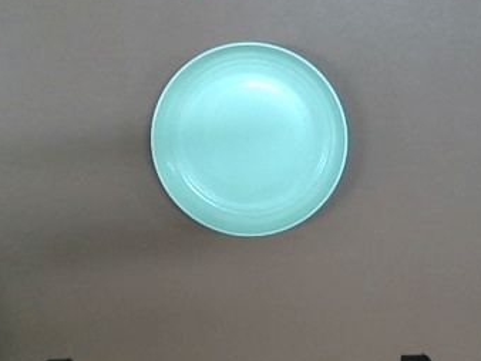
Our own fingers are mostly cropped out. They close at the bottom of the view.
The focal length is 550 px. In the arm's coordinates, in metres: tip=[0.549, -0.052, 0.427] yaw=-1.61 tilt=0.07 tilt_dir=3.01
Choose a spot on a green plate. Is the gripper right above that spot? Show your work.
Green plate: at (248, 125)
Where the gripper would land: (272, 134)
Offset right in the image: about -0.025 m
Offset up in the image: about 0.010 m
Image right, in the arm's axes = (cos(yaw), sin(yaw)) = (cos(-1.61), sin(-1.61)) = (-0.039, -0.999)
Image up, in the arm's axes = (-sin(yaw), cos(yaw)) = (0.999, -0.039)
Move = offset right * image right + offset up * image up = -0.025 * (-0.039, -0.999) + 0.010 * (0.999, -0.039) = (0.011, 0.025) m
New position = tip + move = (0.549, -0.052) + (0.011, 0.025) = (0.560, -0.027) m
Length of the move = sqrt(0.011^2 + 0.025^2) = 0.027 m
Lined up (within 0.02 m)? 0.027 >= 0.02, so no
